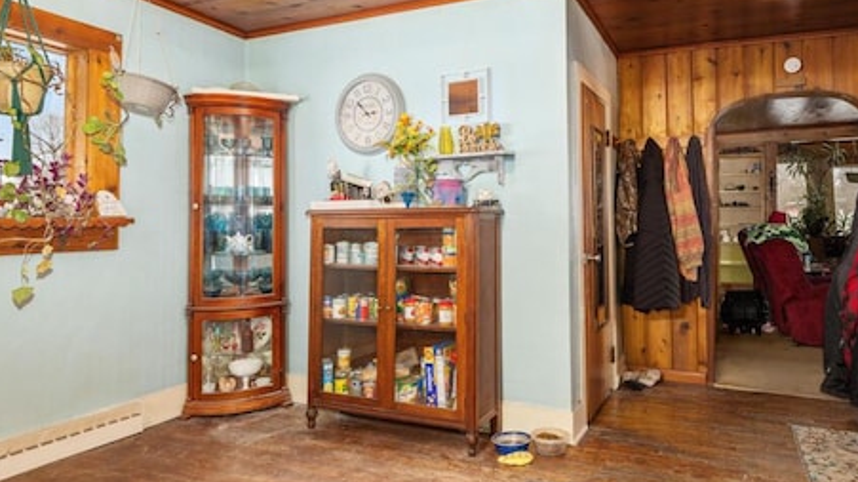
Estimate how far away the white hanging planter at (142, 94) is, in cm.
251.2
